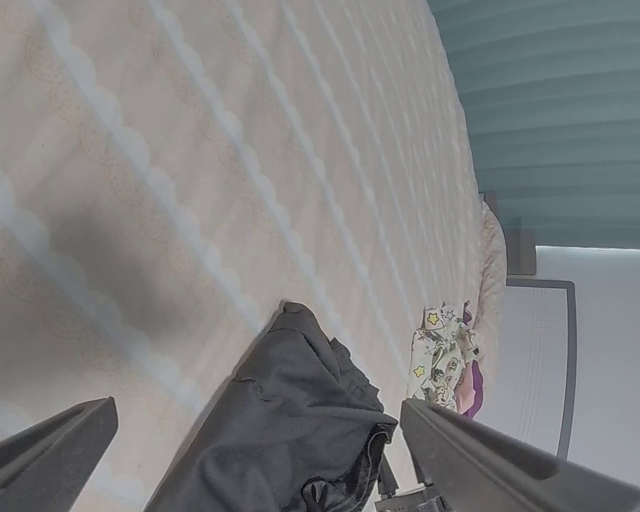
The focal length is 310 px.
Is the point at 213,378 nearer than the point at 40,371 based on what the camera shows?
No

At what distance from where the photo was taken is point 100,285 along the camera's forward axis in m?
0.14

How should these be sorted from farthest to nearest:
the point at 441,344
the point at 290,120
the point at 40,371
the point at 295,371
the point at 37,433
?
the point at 441,344
the point at 290,120
the point at 295,371
the point at 40,371
the point at 37,433

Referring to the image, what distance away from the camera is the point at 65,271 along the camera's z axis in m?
0.12

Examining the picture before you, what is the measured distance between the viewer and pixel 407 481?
2.154 feet

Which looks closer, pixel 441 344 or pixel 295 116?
pixel 295 116

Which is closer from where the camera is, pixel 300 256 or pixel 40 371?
pixel 40 371

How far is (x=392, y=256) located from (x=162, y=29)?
39.4 centimetres

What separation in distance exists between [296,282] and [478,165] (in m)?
1.65

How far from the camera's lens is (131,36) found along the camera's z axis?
0.457 feet

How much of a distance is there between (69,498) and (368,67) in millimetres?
506

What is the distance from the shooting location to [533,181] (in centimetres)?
150.0

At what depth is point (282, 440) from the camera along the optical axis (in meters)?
0.23

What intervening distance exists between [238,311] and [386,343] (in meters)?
0.29

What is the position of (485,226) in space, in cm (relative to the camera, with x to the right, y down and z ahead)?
(73.5, -12.7, 131.9)

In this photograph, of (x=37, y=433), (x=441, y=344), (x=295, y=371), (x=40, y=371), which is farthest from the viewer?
(x=441, y=344)

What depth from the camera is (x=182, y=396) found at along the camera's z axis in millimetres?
179

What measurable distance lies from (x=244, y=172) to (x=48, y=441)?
20.3 cm

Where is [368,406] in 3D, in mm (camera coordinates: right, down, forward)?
(60, 172, 341)

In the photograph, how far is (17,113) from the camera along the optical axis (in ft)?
0.31

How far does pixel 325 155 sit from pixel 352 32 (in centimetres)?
21.6

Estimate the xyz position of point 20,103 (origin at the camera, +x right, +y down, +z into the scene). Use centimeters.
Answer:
(-13.9, -7.5, 9.4)

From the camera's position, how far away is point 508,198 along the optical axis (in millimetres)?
1657
